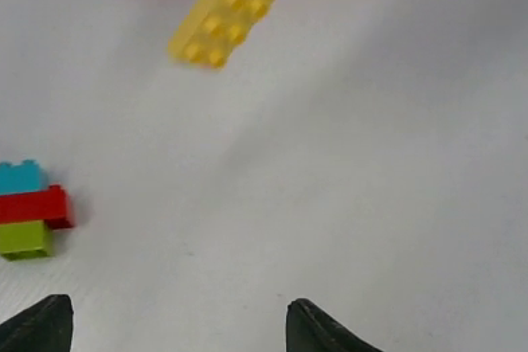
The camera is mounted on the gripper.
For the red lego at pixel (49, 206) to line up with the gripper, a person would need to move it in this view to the right.
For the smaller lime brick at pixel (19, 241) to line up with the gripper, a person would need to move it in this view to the right.
